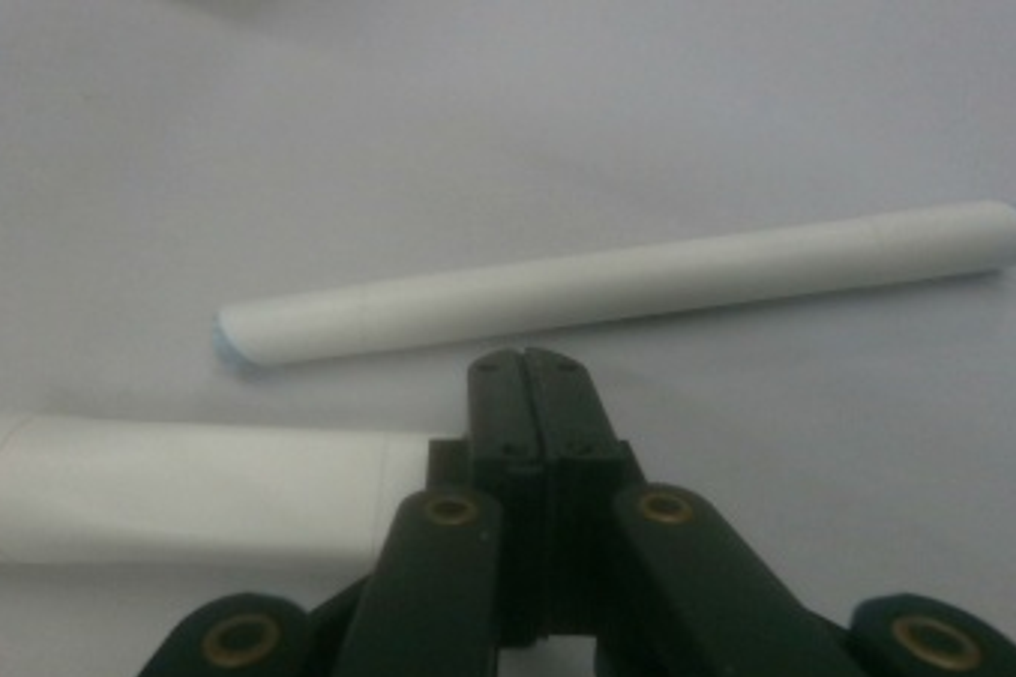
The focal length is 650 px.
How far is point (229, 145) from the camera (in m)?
0.15
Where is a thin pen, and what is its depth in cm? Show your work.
Location: (624, 286)
Opposite edges: (625, 251), (634, 316)
Span in pixels = √((634 − 625)² + (316 − 251)²) = 66 px
Real span ≈ 1.2 cm
Distance = focal length × real span ÷ span in pixels = 650 × 1.2 ÷ 66 = 11.8 cm
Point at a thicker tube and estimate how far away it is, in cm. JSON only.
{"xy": [133, 489], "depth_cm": 10.7}
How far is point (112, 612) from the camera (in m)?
0.11
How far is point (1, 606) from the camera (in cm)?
11.2
